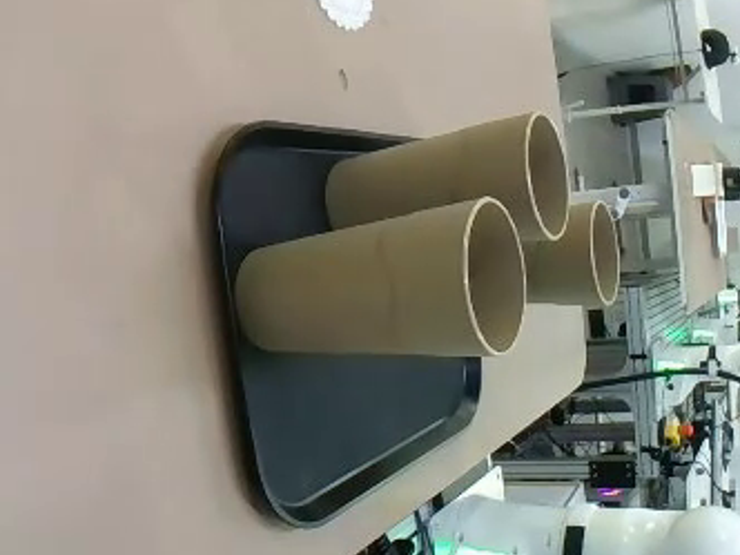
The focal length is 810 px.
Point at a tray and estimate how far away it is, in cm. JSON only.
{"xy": [330, 424], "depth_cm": 55.6}
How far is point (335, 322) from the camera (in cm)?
43.6
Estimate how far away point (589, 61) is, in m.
4.370
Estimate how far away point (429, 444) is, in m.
0.682
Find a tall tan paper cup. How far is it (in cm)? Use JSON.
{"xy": [509, 161], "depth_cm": 48.4}
